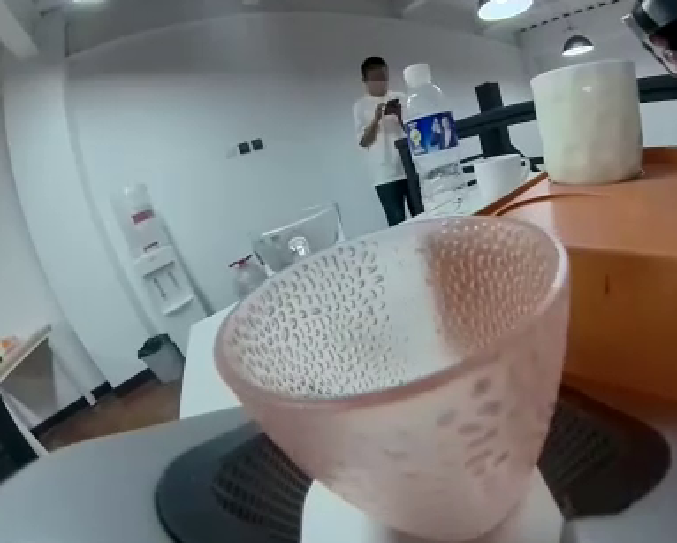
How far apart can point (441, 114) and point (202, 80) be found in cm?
261.5

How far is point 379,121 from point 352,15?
1.834 m

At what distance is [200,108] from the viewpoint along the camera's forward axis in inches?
80.86

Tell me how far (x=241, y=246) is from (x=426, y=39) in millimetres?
3220

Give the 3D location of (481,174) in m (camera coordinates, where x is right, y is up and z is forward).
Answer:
(0.217, 0.154, 0.358)

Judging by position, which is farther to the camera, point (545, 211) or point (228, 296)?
point (228, 296)

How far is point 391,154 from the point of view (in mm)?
1720

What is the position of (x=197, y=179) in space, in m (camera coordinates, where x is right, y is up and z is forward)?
(-1.217, 0.740, 2.176)

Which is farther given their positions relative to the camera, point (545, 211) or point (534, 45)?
point (534, 45)

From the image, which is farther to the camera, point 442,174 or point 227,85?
point 227,85

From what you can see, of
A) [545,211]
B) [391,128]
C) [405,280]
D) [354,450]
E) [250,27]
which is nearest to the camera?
[354,450]

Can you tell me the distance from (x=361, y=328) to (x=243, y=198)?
249.3 centimetres

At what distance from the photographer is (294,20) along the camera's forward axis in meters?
2.063

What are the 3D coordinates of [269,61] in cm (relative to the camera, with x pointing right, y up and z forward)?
(-74.7, 190.1, 212.9)

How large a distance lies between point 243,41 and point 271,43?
0.261 m

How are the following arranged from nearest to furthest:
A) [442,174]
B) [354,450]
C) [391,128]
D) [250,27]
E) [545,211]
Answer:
1. [354,450]
2. [545,211]
3. [442,174]
4. [391,128]
5. [250,27]

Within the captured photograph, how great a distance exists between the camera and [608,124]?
0.101 metres

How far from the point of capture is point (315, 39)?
218.9 centimetres

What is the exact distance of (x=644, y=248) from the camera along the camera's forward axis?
2.03 inches

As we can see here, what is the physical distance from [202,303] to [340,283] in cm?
256.2

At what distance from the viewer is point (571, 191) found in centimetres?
12.8

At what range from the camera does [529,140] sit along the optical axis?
314.7 cm

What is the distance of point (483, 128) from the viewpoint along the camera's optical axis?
92.3cm
